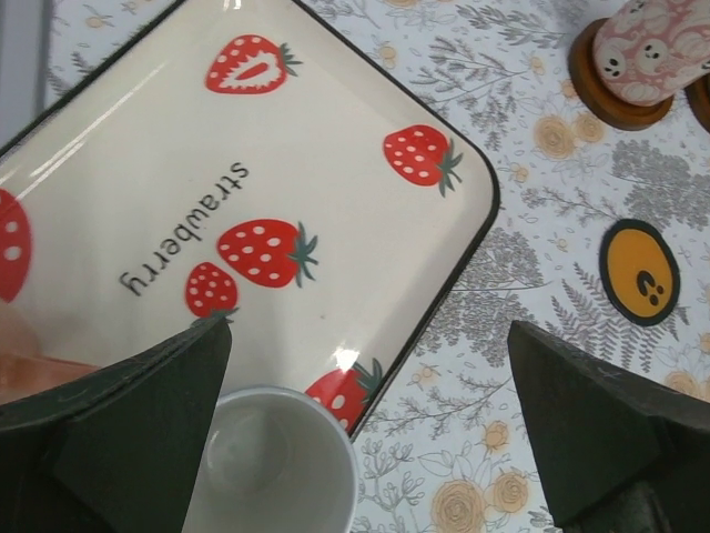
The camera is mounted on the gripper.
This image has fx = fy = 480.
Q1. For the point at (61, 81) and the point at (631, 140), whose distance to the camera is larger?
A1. point at (631, 140)

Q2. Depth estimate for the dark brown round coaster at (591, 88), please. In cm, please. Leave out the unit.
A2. 40.9

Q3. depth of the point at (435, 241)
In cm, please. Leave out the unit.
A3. 34.8

